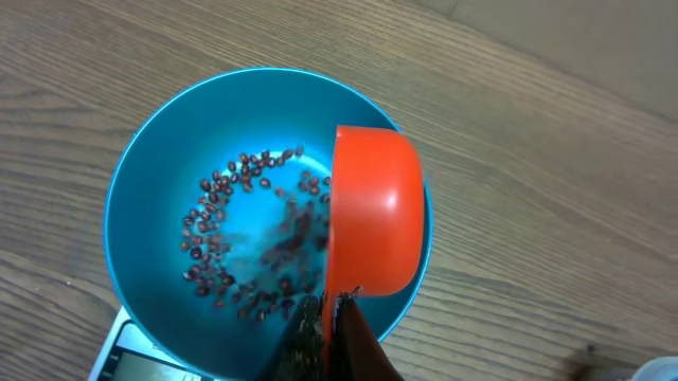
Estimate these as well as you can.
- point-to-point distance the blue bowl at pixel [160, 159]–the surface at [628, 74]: 0.492 m.
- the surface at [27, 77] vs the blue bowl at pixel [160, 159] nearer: The blue bowl at pixel [160, 159].
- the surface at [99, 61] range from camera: 0.287 m.
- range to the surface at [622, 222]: 0.336 m.
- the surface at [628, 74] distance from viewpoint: 0.392 m.
